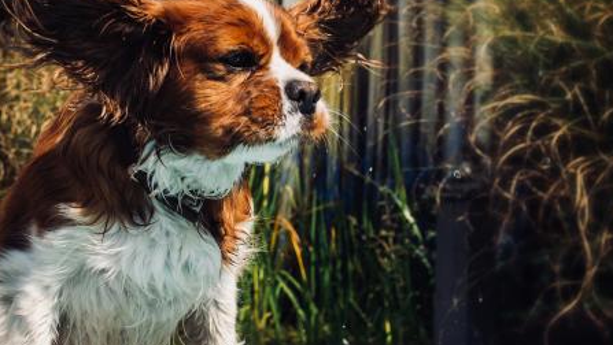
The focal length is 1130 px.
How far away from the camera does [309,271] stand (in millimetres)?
5617

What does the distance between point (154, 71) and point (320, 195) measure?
138 inches

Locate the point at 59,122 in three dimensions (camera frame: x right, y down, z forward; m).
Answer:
(-0.57, -0.12, 2.62)

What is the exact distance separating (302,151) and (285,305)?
0.82 meters

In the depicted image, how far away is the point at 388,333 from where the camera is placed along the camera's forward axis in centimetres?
527

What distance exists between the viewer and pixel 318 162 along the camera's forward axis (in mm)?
5982

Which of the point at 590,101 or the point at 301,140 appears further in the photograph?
the point at 590,101

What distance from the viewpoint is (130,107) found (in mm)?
2498

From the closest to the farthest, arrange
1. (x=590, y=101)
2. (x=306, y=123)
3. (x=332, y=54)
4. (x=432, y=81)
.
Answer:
1. (x=306, y=123)
2. (x=332, y=54)
3. (x=590, y=101)
4. (x=432, y=81)

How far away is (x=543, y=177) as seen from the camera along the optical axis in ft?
15.8

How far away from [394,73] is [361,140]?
1.33 ft

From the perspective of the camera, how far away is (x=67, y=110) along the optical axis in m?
2.64

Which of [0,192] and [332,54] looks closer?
[332,54]

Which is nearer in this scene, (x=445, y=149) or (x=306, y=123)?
(x=306, y=123)

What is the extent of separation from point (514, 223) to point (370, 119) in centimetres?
116

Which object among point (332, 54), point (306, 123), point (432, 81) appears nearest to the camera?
point (306, 123)

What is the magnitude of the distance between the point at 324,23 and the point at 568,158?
2.11m

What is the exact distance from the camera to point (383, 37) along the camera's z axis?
5870mm

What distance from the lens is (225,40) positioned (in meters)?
2.41

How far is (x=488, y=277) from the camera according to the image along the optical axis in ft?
16.6

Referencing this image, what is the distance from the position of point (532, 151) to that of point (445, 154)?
2.27ft

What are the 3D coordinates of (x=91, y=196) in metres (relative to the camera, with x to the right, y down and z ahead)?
(-0.46, 0.05, 2.41)

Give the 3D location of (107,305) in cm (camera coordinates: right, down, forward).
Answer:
(-43, 29, 245)
